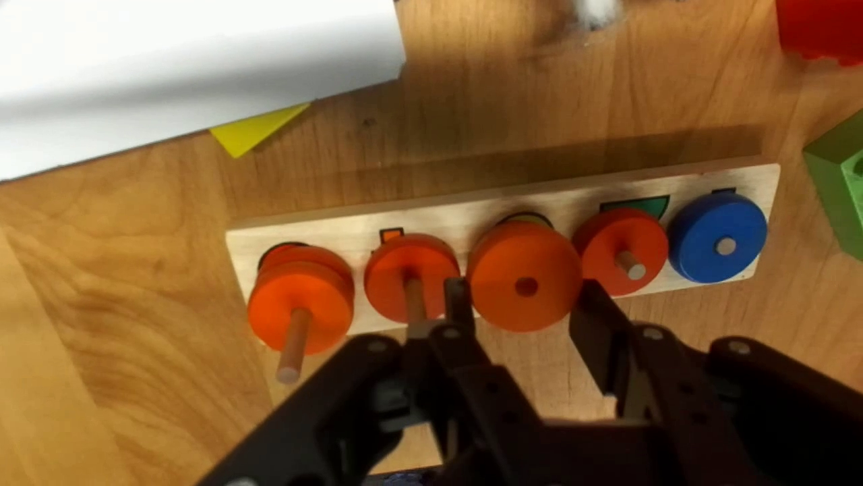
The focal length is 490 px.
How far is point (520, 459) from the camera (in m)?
0.08
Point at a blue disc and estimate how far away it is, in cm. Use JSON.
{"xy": [708, 230], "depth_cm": 18.5}
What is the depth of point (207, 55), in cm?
14.0
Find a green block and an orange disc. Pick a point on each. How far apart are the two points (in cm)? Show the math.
Green block: at (836, 196), depth ≈ 20.0 cm
Orange disc: at (388, 280), depth ≈ 18.3 cm
Gap in the image plane ≈ 18.2 cm
Depth gap = 20.0 − 18.3 = 1.7 cm
Straight-line distance = √(gap in the image plane² + depth gap²) = √(18.2² + 1.7²) = 18.3 cm
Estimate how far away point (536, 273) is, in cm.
15.8
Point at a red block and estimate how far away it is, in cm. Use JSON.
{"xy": [826, 28], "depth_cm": 15.8}
